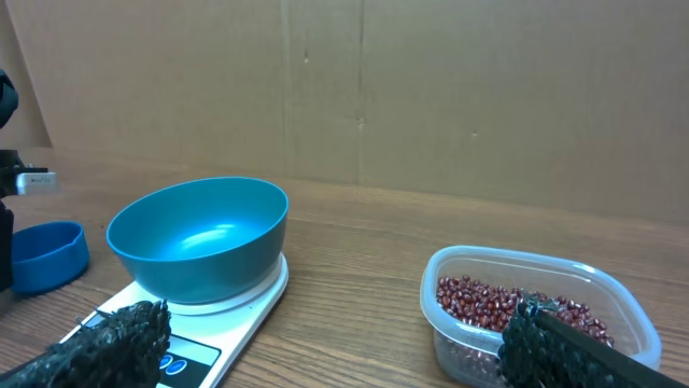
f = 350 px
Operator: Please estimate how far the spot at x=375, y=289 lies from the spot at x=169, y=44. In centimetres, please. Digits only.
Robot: 61.3
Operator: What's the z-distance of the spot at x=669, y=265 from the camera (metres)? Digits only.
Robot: 0.430
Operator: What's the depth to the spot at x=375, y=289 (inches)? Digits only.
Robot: 15.5
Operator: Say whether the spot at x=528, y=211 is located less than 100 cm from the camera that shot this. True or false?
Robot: true
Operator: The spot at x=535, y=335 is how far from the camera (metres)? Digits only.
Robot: 0.083
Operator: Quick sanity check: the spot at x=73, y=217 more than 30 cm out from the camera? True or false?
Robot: true
